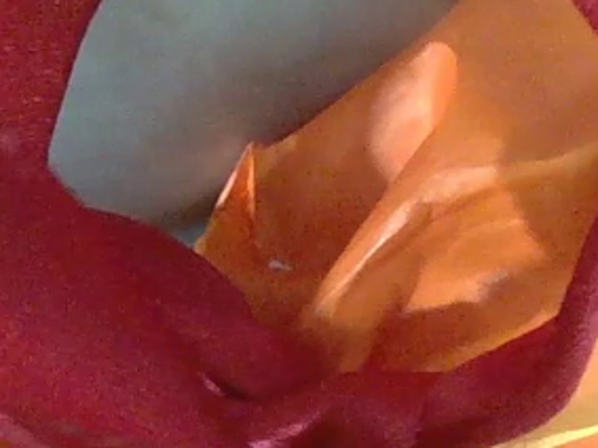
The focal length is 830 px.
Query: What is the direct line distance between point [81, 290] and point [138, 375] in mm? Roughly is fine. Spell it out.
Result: Nine millimetres
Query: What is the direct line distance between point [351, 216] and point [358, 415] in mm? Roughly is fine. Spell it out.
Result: Twenty-three millimetres
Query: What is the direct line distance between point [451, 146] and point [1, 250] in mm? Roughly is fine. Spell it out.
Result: Forty-three millimetres
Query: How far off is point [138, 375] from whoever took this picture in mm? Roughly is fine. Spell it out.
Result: Seventy-eight millimetres
